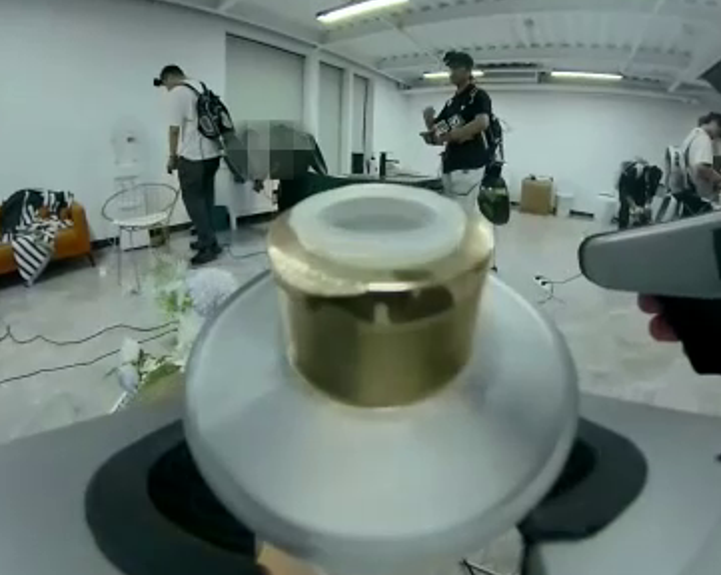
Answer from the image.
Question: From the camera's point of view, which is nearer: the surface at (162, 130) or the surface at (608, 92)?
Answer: The surface at (162, 130)

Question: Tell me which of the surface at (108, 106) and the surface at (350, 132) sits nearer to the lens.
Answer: The surface at (108, 106)

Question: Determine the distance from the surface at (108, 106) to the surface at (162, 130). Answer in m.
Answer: Approximately 0.60 m

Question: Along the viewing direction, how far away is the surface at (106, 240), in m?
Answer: Approximately 2.47 m

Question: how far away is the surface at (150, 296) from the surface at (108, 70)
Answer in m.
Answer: Approximately 2.28 m

